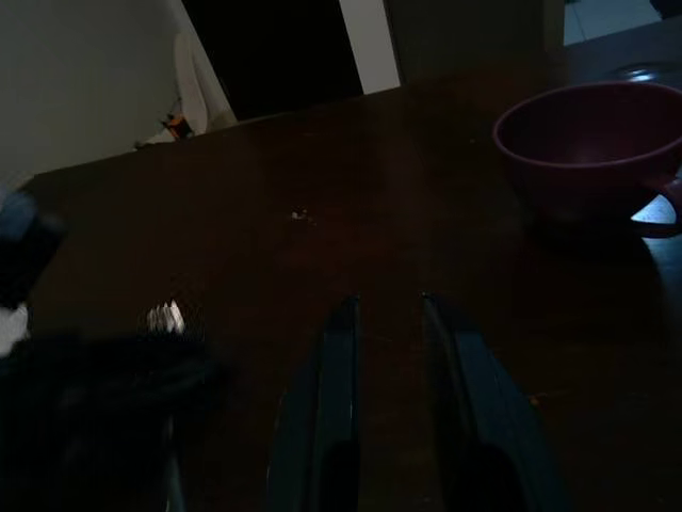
Q: the depth at the spot at 31,341?
1) 119 mm
2) 208 mm
A: 2
Q: whether the spot at 322,373 is farther from the viewer than the spot at 619,277
1) No
2) Yes
A: 1
Q: what is distance of the spot at 222,442 to the camera
1) 215 mm
2) 446 mm
A: 1
Q: In terms of distance to the camera, which is greater: the spot at 353,428 or the spot at 611,303?
1) the spot at 353,428
2) the spot at 611,303
A: 2
